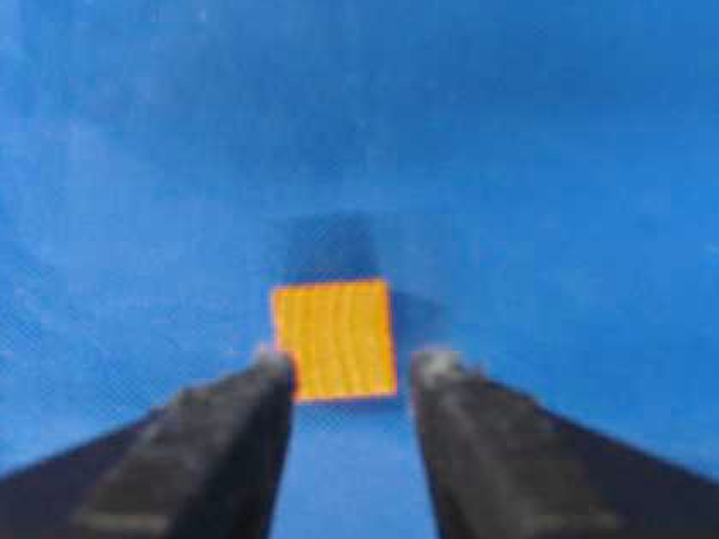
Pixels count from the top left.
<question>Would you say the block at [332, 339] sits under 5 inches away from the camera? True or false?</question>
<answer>False.</answer>
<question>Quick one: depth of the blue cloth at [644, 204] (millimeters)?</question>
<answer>About 265 millimeters.</answer>
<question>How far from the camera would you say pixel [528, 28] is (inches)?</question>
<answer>10.5 inches, roughly.</answer>
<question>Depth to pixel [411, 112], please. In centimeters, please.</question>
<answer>The camera is 26.6 centimeters from pixel [411, 112].</answer>
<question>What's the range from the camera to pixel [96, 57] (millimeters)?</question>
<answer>Close to 267 millimeters.</answer>
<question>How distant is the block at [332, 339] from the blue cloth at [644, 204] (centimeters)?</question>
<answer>Around 8.4 centimeters.</answer>
